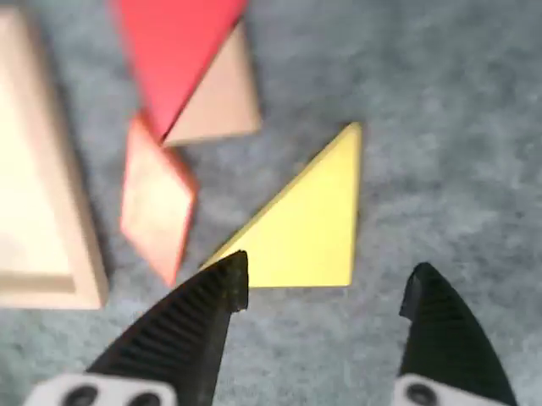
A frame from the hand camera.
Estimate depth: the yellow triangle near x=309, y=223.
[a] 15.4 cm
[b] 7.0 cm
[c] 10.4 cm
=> [a]
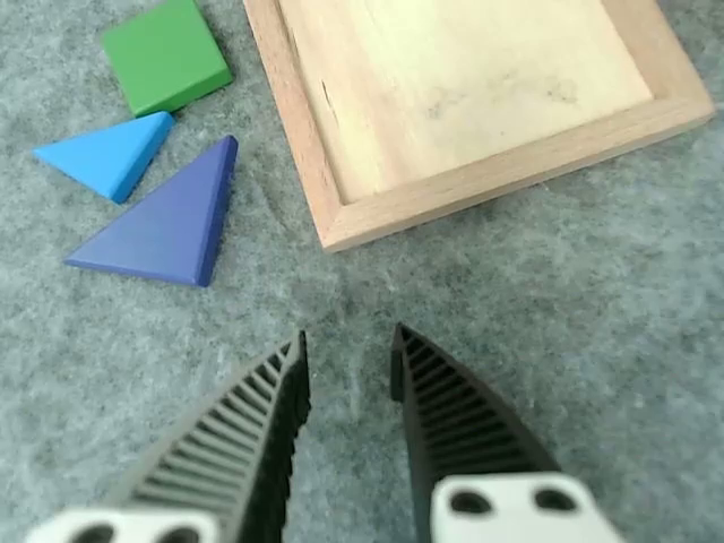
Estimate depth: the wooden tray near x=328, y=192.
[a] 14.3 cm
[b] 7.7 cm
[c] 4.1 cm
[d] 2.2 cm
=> [a]
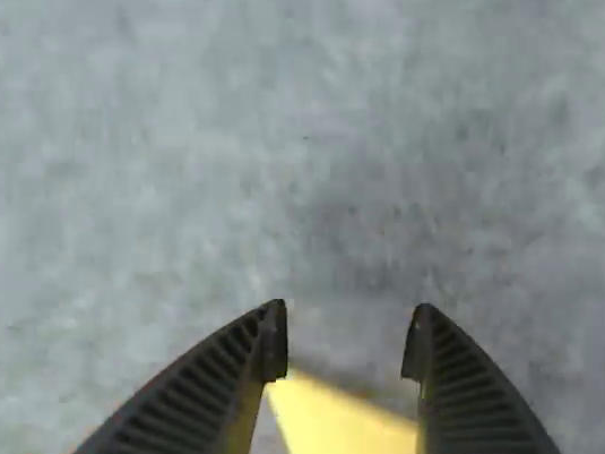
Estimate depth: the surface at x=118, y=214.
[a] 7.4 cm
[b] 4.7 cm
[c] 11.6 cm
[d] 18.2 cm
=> [d]
